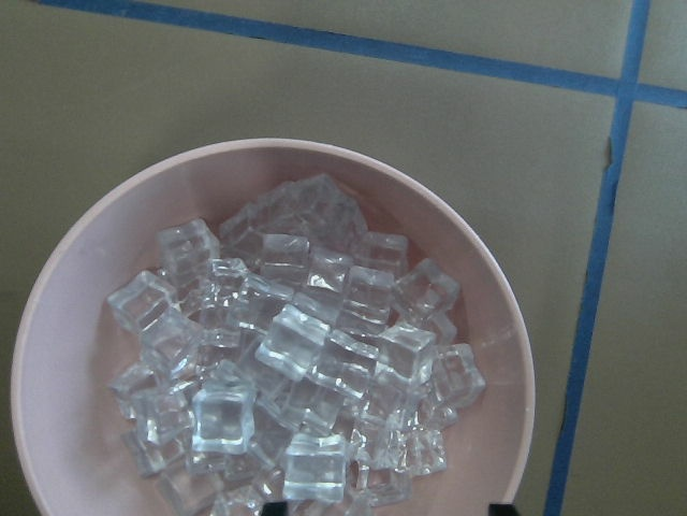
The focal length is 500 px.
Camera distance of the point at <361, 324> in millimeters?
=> About 231 mm
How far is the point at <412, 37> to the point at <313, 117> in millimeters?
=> About 72 mm
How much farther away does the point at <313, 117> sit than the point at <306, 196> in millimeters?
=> About 59 mm
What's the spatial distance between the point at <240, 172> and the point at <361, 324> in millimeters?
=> About 87 mm
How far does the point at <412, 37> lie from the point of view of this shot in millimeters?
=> About 282 mm
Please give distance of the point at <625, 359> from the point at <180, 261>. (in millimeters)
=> About 257 mm
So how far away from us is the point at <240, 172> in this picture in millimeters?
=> About 208 mm
